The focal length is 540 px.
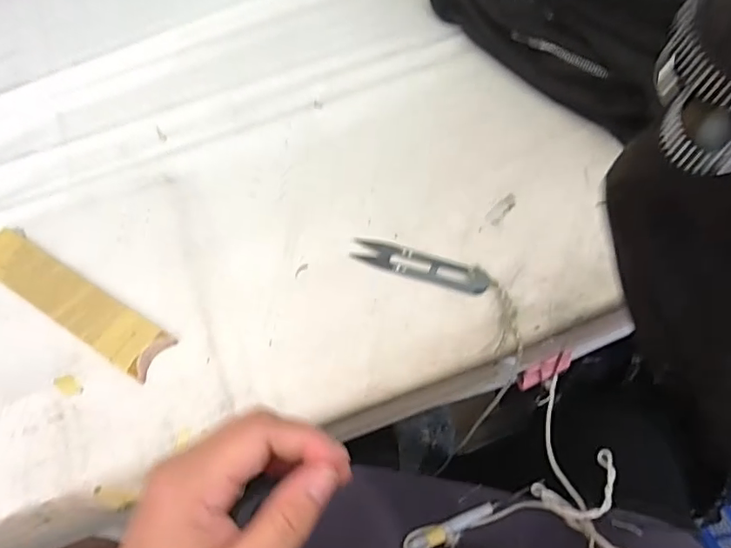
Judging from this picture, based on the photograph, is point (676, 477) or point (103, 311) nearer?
point (103, 311)

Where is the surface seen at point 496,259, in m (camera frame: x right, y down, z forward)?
(0.100, -0.011, 0.411)

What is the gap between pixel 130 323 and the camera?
14.65 inches

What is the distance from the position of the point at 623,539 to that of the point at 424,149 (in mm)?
357

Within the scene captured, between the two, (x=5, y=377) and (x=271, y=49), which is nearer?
(x=5, y=377)

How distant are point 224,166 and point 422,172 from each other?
16.6 cm

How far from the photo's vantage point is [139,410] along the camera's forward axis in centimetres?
34.2

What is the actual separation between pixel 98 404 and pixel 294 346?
0.130 meters

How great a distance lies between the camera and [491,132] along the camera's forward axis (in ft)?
1.540

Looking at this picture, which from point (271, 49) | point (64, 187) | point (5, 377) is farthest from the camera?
point (271, 49)

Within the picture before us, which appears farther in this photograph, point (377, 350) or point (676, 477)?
point (676, 477)

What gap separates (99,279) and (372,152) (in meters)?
0.234

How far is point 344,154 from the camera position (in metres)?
0.453

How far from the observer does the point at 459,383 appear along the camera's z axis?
408mm

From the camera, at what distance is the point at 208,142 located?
0.477 meters

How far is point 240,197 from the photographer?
433 mm

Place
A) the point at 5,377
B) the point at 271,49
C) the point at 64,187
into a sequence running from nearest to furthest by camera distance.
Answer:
the point at 5,377 → the point at 64,187 → the point at 271,49

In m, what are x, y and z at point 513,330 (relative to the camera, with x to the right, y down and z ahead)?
(0.104, 0.039, 0.374)

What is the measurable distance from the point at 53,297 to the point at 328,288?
0.646 ft

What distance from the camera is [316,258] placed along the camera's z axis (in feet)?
1.340

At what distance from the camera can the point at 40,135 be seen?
49.1 centimetres

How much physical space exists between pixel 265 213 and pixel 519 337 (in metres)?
0.213

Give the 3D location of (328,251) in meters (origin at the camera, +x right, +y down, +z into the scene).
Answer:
(-0.028, -0.017, 0.411)
